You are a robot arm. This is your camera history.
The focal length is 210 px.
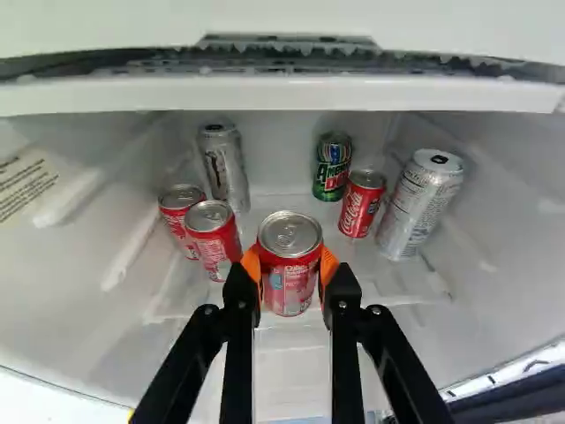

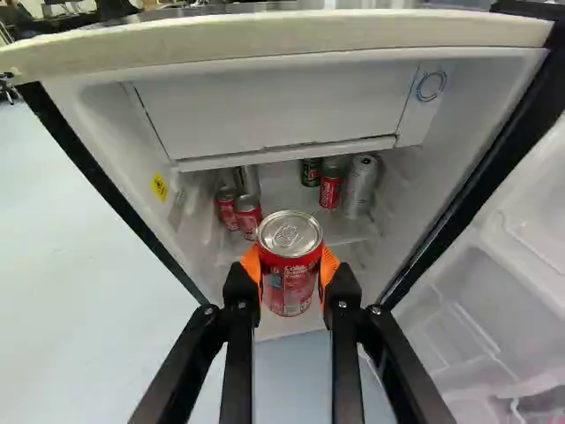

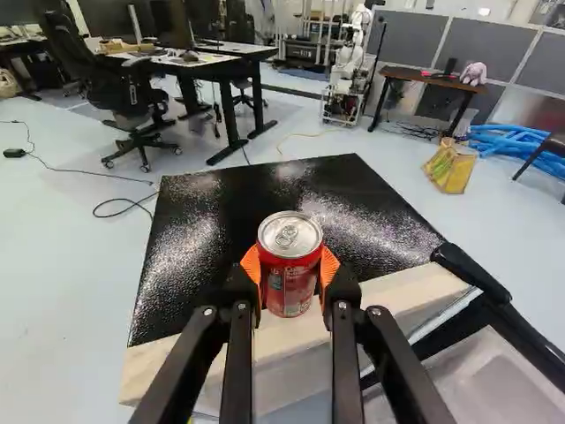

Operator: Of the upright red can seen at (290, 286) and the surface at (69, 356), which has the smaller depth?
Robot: upright red can seen at (290, 286)
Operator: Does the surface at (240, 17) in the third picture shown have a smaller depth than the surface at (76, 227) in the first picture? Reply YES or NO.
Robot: NO
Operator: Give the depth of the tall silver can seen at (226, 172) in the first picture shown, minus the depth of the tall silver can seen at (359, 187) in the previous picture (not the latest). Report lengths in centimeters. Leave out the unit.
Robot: -15.4
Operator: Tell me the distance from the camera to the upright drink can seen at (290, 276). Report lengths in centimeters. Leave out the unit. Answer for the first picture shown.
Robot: 18.8
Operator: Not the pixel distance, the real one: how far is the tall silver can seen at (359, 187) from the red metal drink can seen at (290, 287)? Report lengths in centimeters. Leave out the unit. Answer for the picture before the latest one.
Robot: 34.8
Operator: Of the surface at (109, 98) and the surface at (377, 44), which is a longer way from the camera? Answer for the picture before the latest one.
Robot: surface at (109, 98)
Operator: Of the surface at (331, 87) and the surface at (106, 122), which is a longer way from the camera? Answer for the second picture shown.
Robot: surface at (331, 87)
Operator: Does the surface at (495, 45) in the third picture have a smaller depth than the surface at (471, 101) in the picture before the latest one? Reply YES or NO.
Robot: NO
